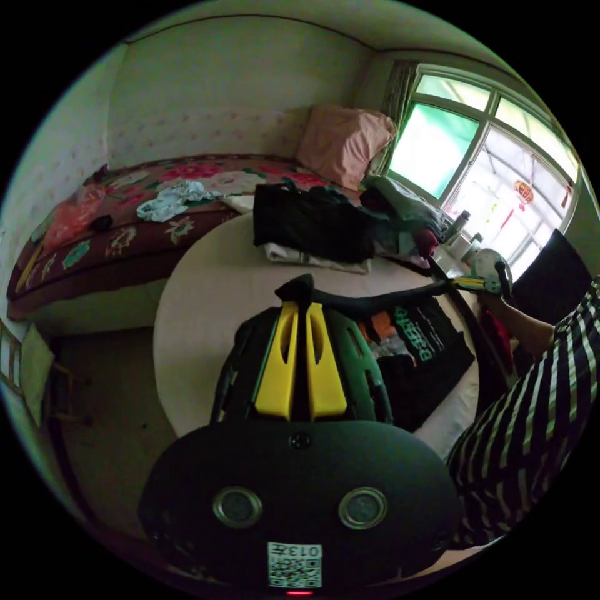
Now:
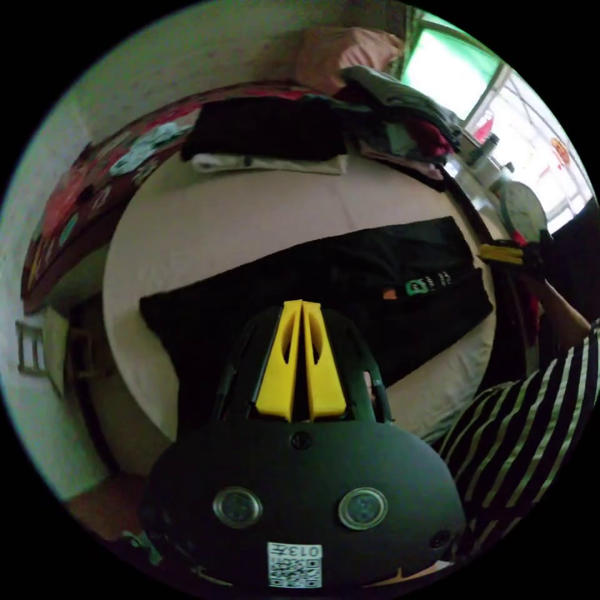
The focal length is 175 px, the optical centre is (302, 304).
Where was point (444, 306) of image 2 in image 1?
[443, 365]
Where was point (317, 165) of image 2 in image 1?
[352, 266]
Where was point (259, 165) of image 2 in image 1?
[313, 262]
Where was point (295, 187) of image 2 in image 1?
[340, 284]
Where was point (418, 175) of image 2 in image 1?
[413, 266]
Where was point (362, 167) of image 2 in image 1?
[377, 264]
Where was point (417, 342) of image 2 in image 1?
[433, 392]
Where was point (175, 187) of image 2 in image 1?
[236, 263]
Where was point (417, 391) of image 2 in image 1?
[437, 424]
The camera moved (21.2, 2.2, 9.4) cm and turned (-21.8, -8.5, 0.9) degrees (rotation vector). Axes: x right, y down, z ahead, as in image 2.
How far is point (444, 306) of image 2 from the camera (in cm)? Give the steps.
In image 1: (443, 365)
Lens distortion: too large to triangulate
Depth by eye: about 32.6 cm
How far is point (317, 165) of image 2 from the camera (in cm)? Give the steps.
In image 1: (352, 266)
Lens distortion: too large to triangulate
Depth by eye: about 37.6 cm
